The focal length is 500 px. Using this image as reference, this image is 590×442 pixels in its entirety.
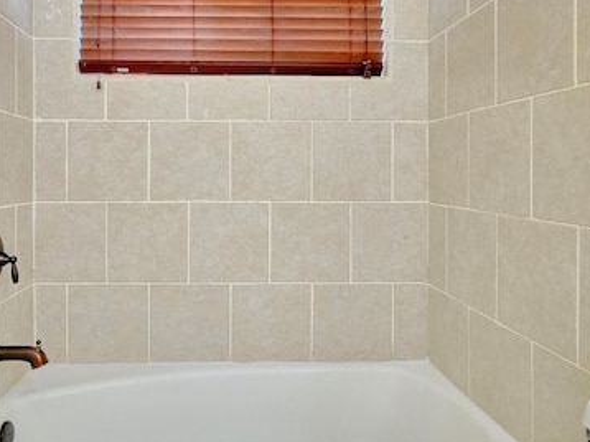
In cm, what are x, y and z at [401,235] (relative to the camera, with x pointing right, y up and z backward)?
(35, -4, -178)

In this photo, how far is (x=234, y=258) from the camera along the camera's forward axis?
67.0 inches

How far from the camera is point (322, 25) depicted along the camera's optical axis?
67.1 inches

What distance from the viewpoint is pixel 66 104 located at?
5.16ft

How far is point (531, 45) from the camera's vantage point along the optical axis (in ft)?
3.82

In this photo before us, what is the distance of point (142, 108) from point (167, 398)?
962 mm

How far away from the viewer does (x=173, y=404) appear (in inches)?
64.0

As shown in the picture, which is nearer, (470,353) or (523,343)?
(523,343)

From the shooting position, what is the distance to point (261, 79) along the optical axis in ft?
5.45

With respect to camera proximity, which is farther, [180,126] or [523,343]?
[180,126]

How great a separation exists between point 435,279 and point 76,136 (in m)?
1.30

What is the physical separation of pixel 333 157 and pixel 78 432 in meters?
1.20

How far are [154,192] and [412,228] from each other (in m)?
0.90

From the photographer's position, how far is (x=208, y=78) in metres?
1.63

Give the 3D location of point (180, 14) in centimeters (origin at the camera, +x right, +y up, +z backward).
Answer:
(-40, 72, -163)

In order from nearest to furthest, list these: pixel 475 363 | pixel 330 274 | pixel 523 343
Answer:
1. pixel 523 343
2. pixel 475 363
3. pixel 330 274

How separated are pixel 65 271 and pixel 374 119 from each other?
46.6 inches

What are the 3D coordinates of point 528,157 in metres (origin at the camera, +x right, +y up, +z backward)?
(0.52, 0.15, -1.20)

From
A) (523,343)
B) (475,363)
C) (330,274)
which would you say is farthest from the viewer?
(330,274)

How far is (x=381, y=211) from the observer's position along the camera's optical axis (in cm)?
176

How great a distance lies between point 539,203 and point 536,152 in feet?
0.37

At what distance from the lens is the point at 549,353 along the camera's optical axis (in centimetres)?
117

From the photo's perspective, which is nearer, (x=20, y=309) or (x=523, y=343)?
(x=523, y=343)
